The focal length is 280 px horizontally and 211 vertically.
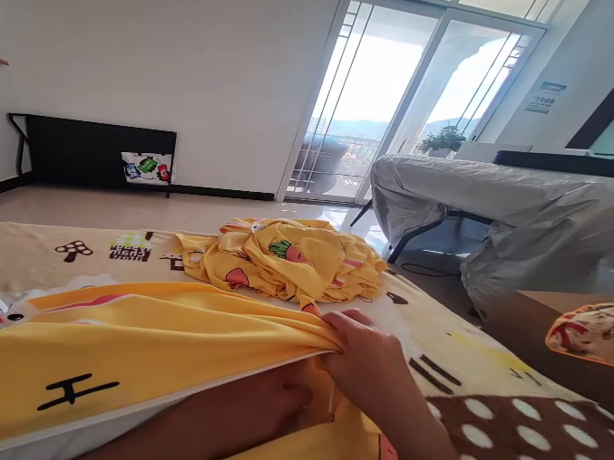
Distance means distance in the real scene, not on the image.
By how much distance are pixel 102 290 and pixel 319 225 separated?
0.699 metres

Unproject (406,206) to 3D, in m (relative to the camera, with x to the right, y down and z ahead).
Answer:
(0.523, -0.181, 1.867)

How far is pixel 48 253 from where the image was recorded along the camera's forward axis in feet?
1.732

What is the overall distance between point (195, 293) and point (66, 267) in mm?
420

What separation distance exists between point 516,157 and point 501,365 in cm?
114.3

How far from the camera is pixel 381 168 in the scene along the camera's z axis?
1631mm

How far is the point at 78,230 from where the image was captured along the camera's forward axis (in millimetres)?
674

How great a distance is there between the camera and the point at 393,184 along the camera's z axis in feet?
5.317

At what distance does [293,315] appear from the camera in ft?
1.005

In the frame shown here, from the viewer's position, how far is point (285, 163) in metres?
2.615

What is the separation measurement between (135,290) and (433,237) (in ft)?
7.406

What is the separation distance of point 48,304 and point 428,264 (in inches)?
86.54

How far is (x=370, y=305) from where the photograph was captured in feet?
2.235

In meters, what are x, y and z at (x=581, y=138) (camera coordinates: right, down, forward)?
(2.770, -1.316, 4.065)

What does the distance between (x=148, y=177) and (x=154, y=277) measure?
1.887 meters

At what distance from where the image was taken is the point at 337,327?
291mm

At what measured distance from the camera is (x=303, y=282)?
61.5 centimetres

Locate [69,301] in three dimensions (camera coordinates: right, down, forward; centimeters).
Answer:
(-29.7, 12.6, 29.1)
